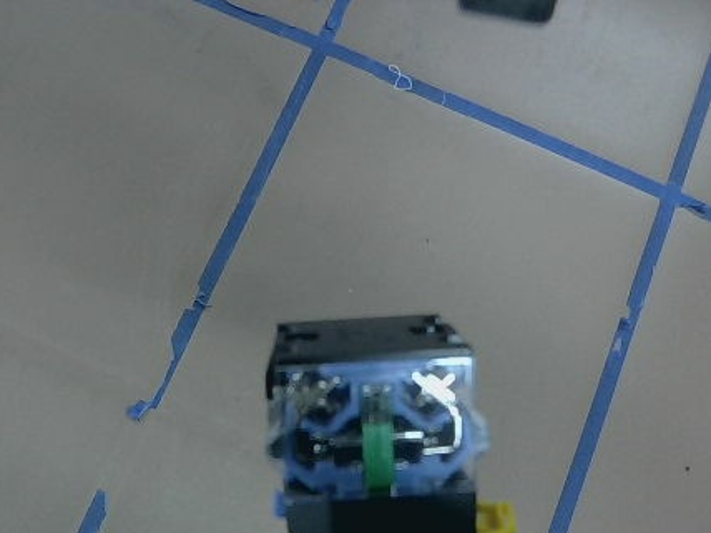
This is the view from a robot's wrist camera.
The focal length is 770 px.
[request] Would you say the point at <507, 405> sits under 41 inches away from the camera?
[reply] yes
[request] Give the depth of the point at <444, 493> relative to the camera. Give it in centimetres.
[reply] 12.3
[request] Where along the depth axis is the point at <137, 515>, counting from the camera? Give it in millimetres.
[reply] 405
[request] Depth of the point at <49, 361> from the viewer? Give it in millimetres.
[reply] 424
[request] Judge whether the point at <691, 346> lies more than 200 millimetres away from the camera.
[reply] yes
